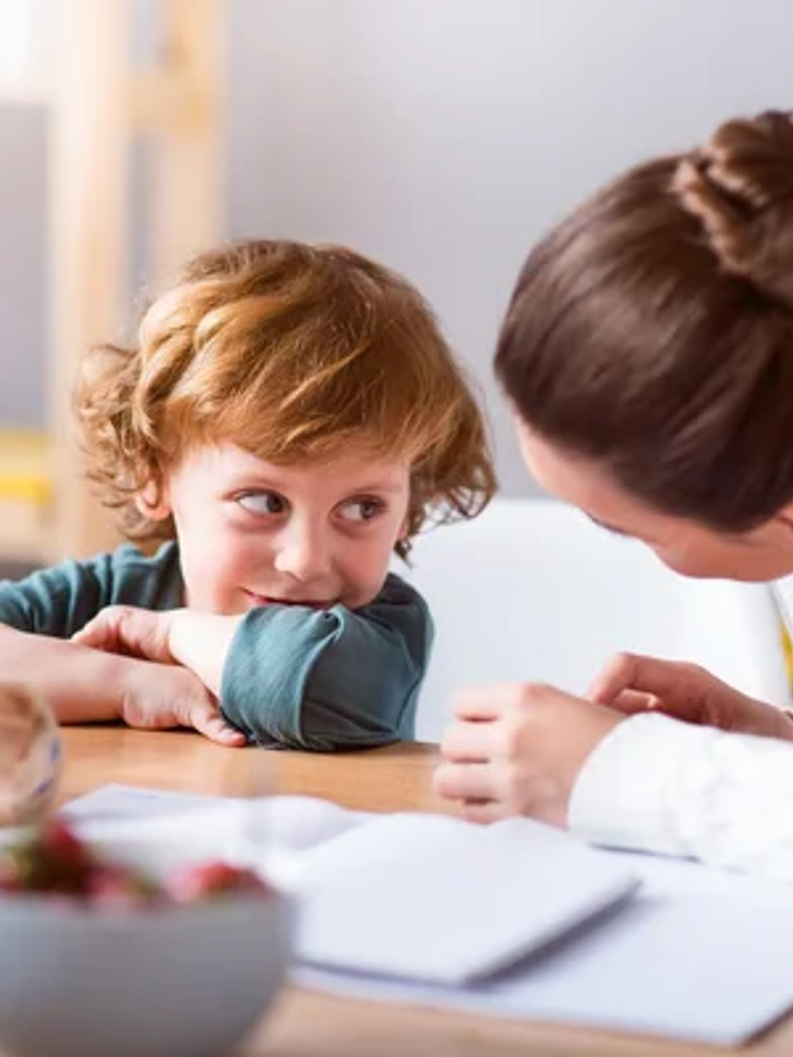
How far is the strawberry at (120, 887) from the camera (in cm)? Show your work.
Edge pixels: (86, 889), (162, 891)
True size ≈ 3.0 cm
Size in pixels = √((162 - 86)² + (891 - 889)²) = 76 px
Focal length ≈ 3510 px
Distance = focal length × true size / size in pixels = 3510 × 3.0 / 76 = 138.6 cm
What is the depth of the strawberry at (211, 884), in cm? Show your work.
Edge pixels: (168, 888), (257, 873)
True size ≈ 3.6 cm
Size in pixels = √((257 - 168)² + (888 - 873)²) = 90 px
Distance = focal length × true size / size in pixels = 3510 × 3.6 / 90 = 140.4 cm
